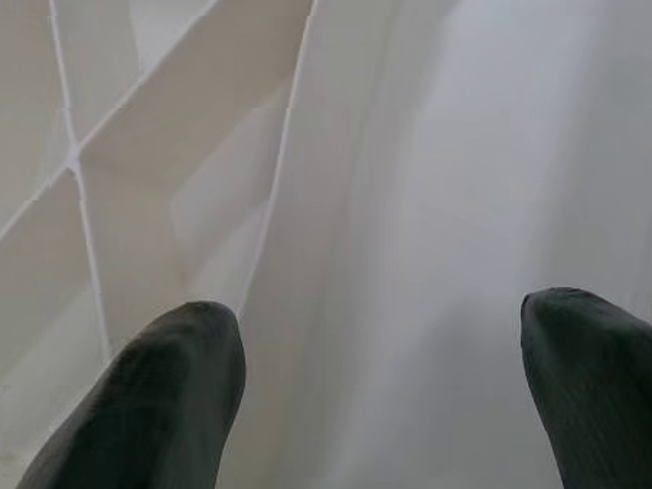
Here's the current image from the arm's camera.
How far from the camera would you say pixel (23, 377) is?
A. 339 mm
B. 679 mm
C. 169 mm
C
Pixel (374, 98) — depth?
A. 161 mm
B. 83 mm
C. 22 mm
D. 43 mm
A
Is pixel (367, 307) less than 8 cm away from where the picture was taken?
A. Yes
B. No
B
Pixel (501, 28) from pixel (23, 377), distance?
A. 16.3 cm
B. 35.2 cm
A
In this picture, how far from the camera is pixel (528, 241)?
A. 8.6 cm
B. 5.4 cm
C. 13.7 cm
C
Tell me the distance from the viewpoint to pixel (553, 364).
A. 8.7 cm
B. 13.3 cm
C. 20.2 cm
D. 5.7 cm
A
